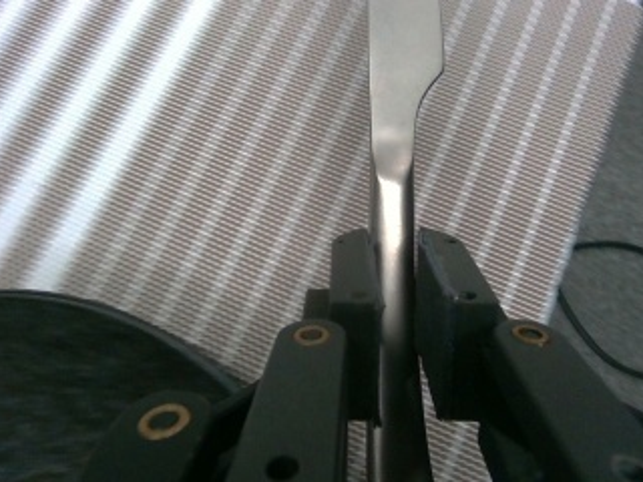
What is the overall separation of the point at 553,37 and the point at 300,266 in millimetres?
129

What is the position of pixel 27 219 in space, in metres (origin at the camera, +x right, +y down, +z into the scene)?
(-0.102, -0.007, 0.159)

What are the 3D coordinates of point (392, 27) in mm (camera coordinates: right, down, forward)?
(17, -50, 100)

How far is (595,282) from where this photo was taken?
78.3 centimetres

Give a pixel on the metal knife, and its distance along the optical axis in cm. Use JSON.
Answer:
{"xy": [400, 151], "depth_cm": 9.5}

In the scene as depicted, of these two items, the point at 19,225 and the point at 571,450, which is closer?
the point at 571,450

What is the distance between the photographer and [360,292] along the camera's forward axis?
7.6 centimetres

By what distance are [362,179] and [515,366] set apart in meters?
0.101

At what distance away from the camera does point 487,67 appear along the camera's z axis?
0.158 meters

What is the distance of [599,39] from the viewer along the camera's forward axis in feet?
0.517

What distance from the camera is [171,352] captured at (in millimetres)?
122

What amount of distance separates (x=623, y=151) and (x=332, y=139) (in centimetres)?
91.3

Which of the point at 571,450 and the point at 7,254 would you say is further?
the point at 7,254

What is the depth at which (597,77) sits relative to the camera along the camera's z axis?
0.154 meters

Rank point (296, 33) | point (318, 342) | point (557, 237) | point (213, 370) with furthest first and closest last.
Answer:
1. point (296, 33)
2. point (557, 237)
3. point (213, 370)
4. point (318, 342)

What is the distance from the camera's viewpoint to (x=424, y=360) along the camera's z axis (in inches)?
3.29

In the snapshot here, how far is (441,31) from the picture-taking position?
9.9 centimetres

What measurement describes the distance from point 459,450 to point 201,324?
91 millimetres
